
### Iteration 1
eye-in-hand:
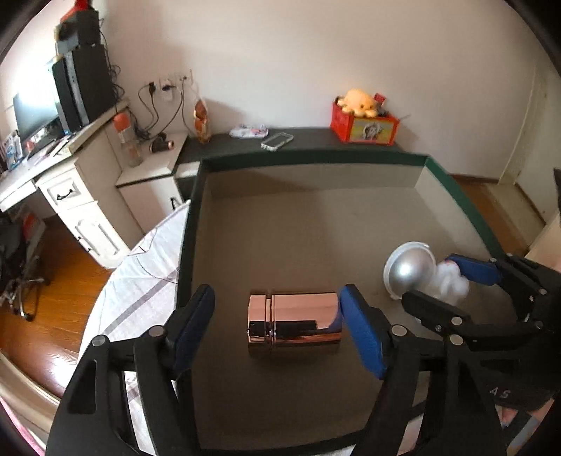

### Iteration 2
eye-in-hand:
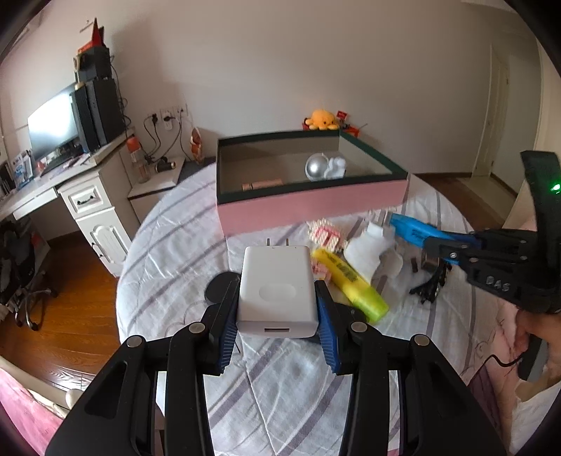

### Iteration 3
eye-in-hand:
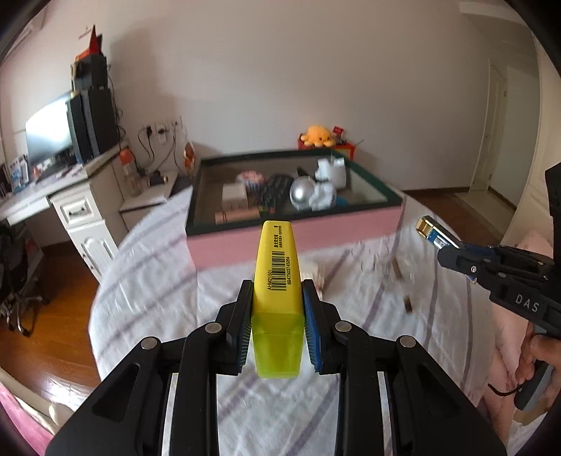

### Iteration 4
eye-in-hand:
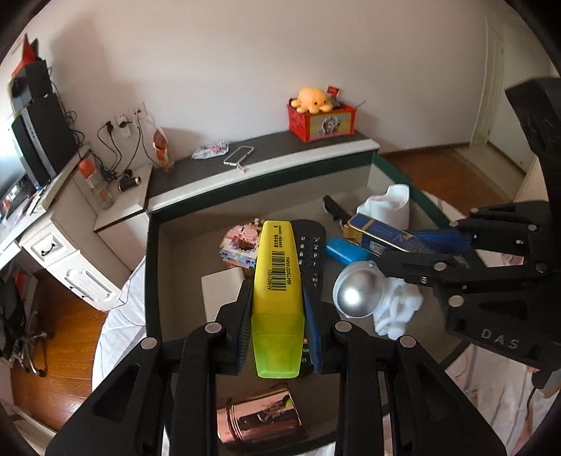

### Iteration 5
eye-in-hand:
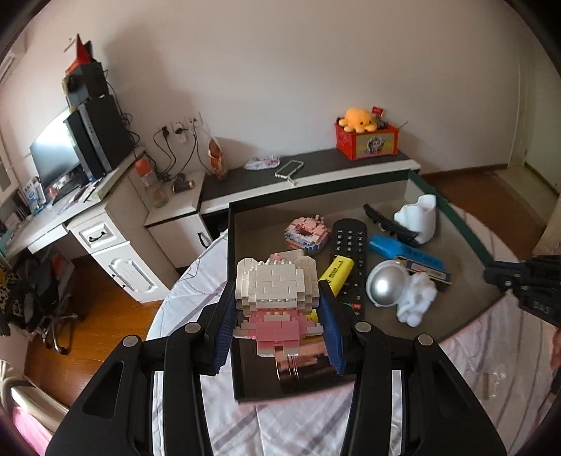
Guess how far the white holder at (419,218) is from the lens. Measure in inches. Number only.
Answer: 8.4
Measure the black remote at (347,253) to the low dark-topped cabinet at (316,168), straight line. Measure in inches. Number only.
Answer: 34.5
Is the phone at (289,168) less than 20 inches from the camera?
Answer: No.
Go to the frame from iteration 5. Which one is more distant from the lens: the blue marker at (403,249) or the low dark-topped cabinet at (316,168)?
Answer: low dark-topped cabinet
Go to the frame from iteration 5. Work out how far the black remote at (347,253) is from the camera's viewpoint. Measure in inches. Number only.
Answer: 9.2
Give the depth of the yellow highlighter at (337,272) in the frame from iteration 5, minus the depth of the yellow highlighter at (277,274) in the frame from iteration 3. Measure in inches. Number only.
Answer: 3.6
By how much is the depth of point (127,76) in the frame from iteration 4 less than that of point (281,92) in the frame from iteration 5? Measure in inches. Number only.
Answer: 13.2
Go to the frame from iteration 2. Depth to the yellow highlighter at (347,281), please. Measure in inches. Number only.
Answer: 7.6
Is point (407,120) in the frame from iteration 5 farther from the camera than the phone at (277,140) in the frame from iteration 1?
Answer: Yes.
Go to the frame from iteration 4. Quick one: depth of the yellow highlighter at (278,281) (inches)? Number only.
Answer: 4.3
